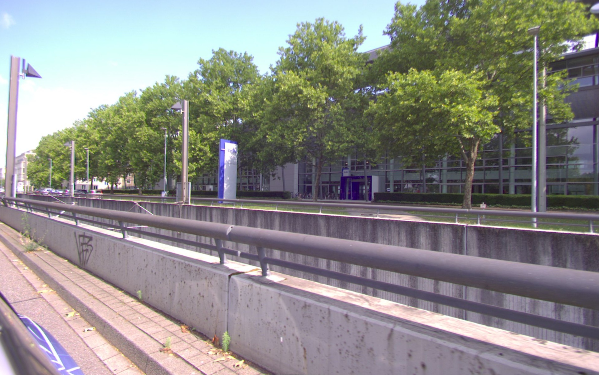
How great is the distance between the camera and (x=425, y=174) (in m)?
49.5

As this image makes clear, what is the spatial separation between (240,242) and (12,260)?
8.80 meters

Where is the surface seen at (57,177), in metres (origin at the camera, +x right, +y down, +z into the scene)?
(-56.18, -2.03, 73.56)

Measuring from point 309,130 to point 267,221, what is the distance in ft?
38.4

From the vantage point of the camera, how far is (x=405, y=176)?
5153cm

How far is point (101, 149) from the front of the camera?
63050 millimetres

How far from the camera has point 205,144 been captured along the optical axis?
32007 millimetres

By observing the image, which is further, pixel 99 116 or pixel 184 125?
pixel 99 116

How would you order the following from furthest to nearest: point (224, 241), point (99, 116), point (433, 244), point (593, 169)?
point (99, 116) > point (593, 169) > point (224, 241) > point (433, 244)

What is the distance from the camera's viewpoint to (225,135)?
32.1 metres

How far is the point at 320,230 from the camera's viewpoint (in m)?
11.6

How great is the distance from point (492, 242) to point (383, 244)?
300cm

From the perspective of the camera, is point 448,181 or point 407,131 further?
point 448,181

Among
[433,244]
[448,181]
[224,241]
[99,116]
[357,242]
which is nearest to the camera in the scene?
[433,244]

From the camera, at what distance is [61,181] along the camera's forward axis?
7168 centimetres

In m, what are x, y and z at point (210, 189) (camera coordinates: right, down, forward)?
(-20.65, 0.80, 75.82)

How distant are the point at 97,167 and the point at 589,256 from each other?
7389 centimetres

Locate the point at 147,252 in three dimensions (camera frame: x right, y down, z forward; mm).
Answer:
(-10039, 4340, 21215)

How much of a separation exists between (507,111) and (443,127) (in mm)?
3200

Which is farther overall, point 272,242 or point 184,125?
point 184,125

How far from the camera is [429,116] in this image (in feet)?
55.7

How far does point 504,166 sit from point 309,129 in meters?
27.2

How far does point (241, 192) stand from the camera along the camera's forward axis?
2921cm
